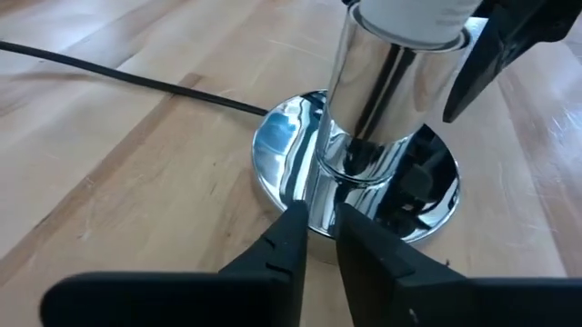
[request] dist point (306, 30) to point (106, 208), in inches?
[reply] Just about 8 in.
[request] I'd like to know which is nearer the camera: point (332, 204) or point (306, 30).
[reply] Point (332, 204) is nearer the lens.
[request] What depth does the camera see point (89, 148) at, in inches?
[reply] Roughly 5 in.
[request] I'm trying to figure out how much farther back point (536, 114) is than point (106, 208). Any idea, in inches?
[reply] That's about 3 in.
[request] If I'm looking through this camera, how far away is point (450, 119), in inches?
[reply] It's about 5 in away.
[request] Distance of point (235, 88) from the lens, in inches?
[reply] It's about 7 in away.
